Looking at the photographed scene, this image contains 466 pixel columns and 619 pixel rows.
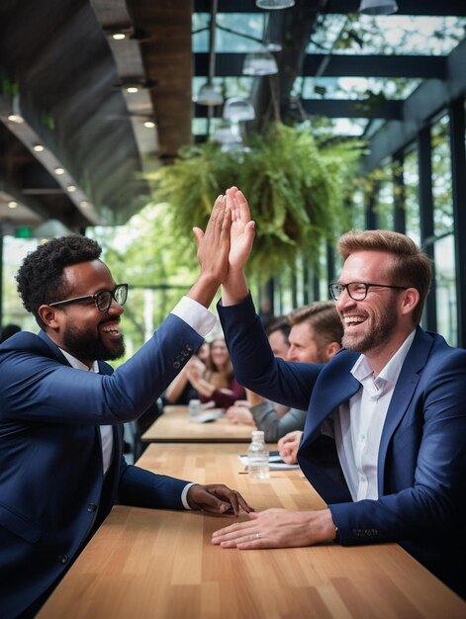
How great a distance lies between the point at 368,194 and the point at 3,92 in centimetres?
391

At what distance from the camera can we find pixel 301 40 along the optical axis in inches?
239

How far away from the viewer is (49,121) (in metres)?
7.88

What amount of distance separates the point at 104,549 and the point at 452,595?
83cm

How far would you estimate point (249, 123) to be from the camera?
8.20 m

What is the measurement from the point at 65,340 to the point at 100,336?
10 cm

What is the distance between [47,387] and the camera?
7.11ft

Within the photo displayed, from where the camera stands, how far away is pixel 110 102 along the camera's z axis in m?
9.07

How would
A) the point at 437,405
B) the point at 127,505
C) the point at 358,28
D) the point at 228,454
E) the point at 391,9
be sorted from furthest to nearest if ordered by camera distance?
1. the point at 358,28
2. the point at 391,9
3. the point at 228,454
4. the point at 127,505
5. the point at 437,405

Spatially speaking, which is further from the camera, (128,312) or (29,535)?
(128,312)

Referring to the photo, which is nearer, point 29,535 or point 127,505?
point 29,535

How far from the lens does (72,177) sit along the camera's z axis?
32.5 ft

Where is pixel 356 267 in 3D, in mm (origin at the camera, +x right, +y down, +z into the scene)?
(361, -123, 2484)

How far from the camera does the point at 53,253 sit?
8.07ft

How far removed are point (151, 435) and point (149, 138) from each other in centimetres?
458

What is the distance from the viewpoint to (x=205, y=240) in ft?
7.48

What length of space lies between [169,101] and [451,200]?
8.64ft

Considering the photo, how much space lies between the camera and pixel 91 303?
7.96ft

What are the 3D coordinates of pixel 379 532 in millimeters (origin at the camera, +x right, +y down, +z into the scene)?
(346, 527, 2010)

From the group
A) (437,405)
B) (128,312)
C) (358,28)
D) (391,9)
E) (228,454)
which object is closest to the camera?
(437,405)

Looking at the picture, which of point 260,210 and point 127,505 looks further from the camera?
point 260,210

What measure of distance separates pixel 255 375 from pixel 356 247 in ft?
1.64

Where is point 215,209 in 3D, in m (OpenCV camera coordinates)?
(-0.05, -0.27, 2.32)
